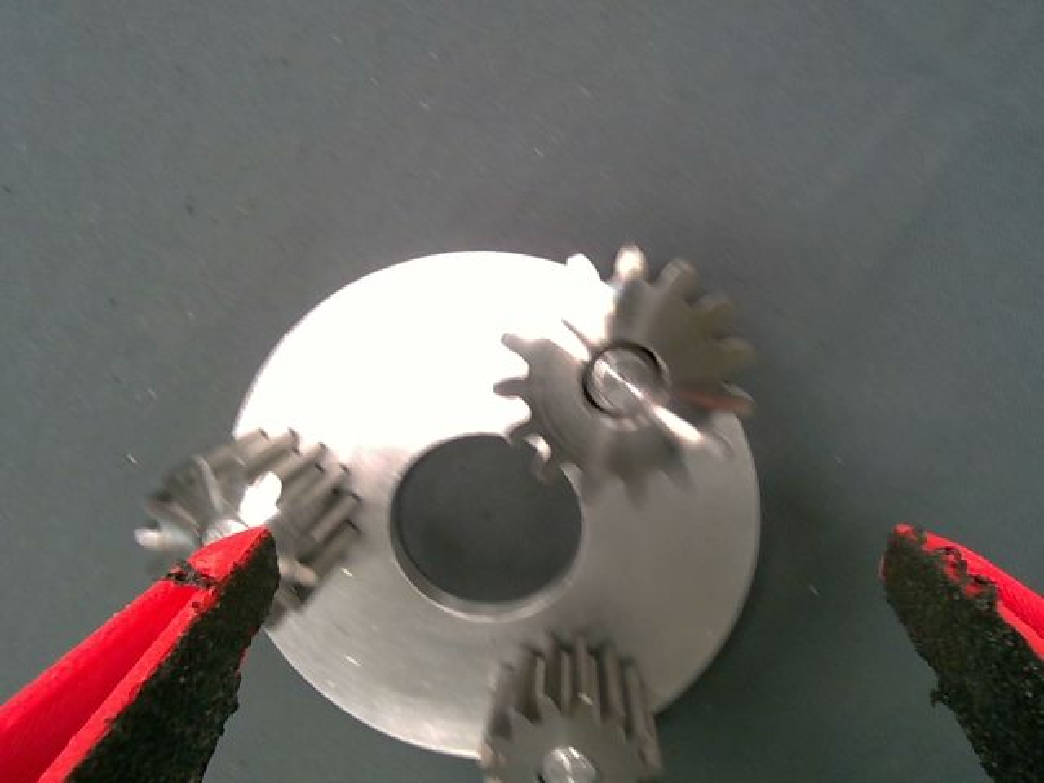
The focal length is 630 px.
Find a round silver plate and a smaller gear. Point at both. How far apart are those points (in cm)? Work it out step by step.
Round silver plate: pixel (385, 374), depth ≈ 14.6 cm
Smaller gear: pixel (571, 721), depth ≈ 13.5 cm
Offset across the image ≈ 8.7 cm
Depth offset = 14.6 − 13.5 = 1.1 cm
Straight-line distance = √(offset across the image² + depth offset²) = √(8.7² + 1.1²) = 8.8 cm
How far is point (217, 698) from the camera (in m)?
0.078
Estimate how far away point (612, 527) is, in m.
0.155
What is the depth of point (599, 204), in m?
0.145
